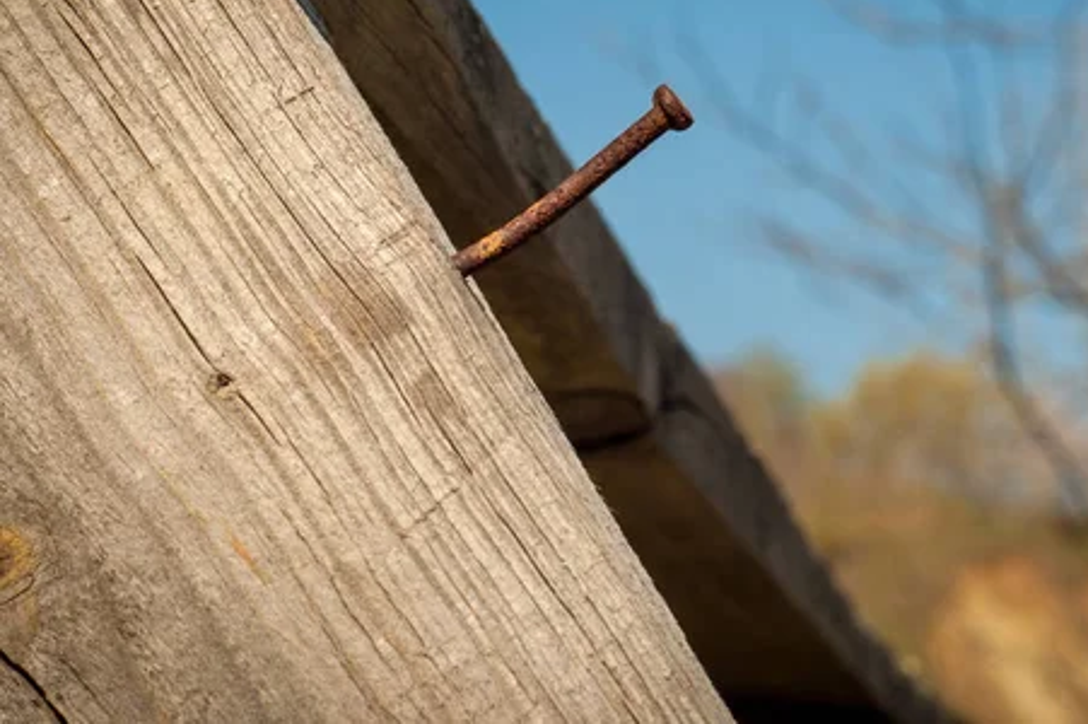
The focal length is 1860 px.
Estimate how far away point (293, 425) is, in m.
0.30
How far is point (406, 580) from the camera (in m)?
0.30
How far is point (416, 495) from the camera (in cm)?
30.6
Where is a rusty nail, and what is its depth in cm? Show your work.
Position in the image: (580, 182)
Edges: (459, 271), (681, 102)
Span in the image = √((681 - 459)² + (271 - 102)²) = 279 px
Physical span ≈ 5.2 cm
Depth = focal length × physical span / span in the image = 1860 × 5.2 / 279 = 34.7 cm
